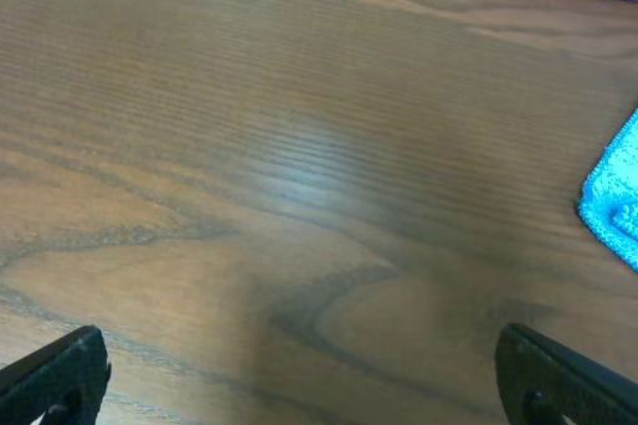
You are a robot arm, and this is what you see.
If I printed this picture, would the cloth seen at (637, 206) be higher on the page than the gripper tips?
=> yes
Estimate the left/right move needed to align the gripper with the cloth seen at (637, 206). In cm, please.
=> right by 17.8
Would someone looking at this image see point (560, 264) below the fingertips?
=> no
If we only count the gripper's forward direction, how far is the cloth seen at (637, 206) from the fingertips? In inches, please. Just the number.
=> 4.7
